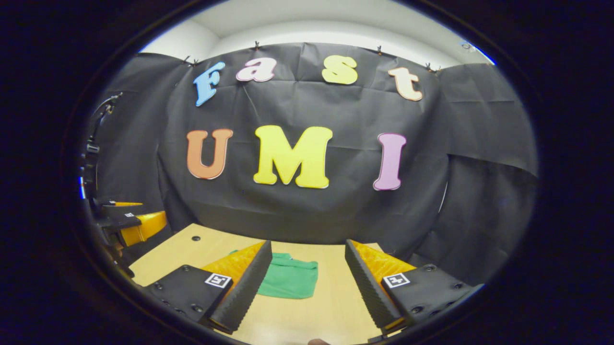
Q: How far are the shirt at (289, 281) and point (378, 71) from each other in mm? Format: JSON
A: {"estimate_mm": 1477}
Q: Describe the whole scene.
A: A fisheye view shows a gripper with black and yellow jaws over a light wooden table with a green cloth on it. Another yellow and black gripper is at the left. Behind the table, a black curtain carries colourful letters spelling "Fast UMI".
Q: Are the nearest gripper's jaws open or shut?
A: Open
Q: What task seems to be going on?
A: The gripper seems to be about to handle or fold the green cloth on the table.
Q: Is point (231, 263) set back farther from the camera than the shirt at (289, 281)? Format: JSON
A: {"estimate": false}
